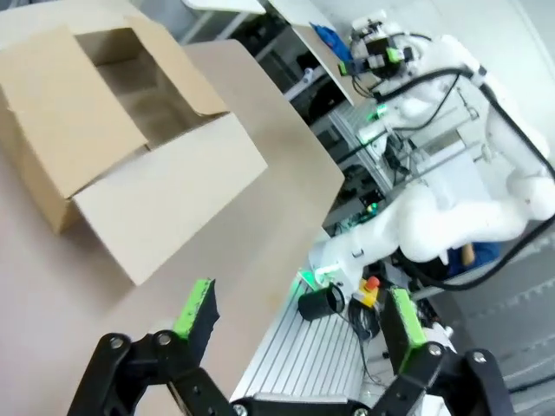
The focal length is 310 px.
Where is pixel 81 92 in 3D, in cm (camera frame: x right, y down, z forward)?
(-26.0, -16.0, 34.0)

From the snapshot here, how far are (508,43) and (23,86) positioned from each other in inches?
141.71

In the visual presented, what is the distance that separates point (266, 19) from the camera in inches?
103.89

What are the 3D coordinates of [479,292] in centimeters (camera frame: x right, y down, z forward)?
(219.0, 86.3, 284.0)

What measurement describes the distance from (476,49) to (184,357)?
11.462 ft

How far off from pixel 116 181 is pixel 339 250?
2.177ft

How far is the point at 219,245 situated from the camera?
54.6cm

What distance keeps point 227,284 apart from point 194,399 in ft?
1.495

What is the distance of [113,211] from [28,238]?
14.2cm

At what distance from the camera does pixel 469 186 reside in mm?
1742

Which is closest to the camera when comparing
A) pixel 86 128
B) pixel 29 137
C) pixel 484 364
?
pixel 484 364

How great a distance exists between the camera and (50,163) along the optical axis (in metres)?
0.280

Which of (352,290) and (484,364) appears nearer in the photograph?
(484,364)

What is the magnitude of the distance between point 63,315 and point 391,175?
1.917 m

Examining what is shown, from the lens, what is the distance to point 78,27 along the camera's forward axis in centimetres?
37.2

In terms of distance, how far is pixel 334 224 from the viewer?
7.422 feet

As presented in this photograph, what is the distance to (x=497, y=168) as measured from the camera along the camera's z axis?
2781 millimetres

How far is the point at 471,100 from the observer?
2448 millimetres

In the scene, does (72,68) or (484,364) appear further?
(72,68)

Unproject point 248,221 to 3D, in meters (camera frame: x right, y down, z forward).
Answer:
(-0.058, 0.017, 0.622)

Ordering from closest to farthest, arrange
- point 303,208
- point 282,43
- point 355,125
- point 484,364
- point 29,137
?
point 484,364 → point 29,137 → point 303,208 → point 355,125 → point 282,43

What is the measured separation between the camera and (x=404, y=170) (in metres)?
2.020
